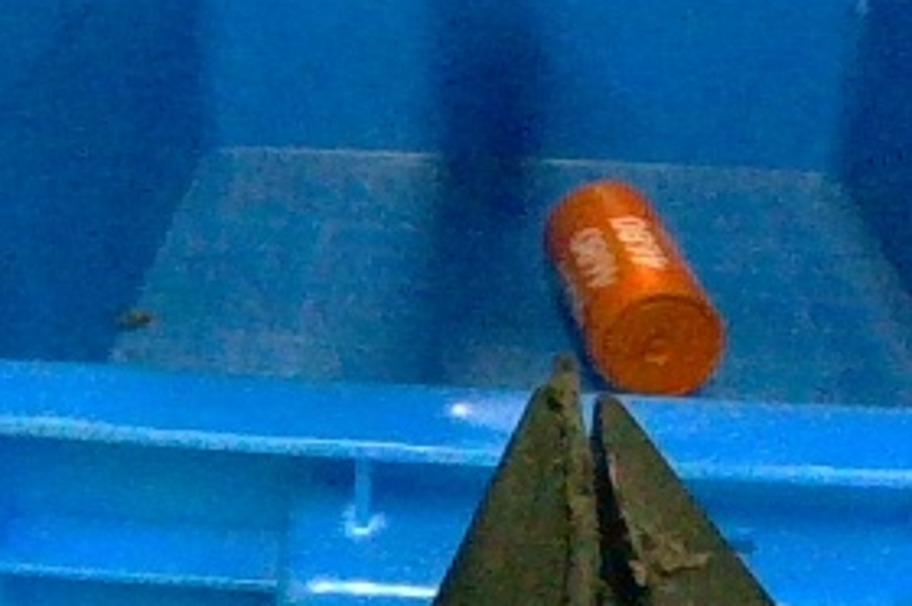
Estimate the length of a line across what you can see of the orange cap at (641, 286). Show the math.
True size ≈ 4.5 cm
Opposite edges: (574, 328), (685, 260)
Apparent size = sqrt((685 - 574)^2 + (328 - 260)^2) = 130 px
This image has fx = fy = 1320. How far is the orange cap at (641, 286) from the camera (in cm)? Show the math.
Distance = focal length * true size / apparent size = 1320 * 4.5 / 130 = 45.7 cm
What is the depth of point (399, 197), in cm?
56.7
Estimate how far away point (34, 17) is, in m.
0.358
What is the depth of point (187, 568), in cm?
17.5
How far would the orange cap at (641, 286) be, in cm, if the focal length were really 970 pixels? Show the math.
Distance = focal length * true size / apparent size = 970 * 4.5 / 130 = 33.6 cm
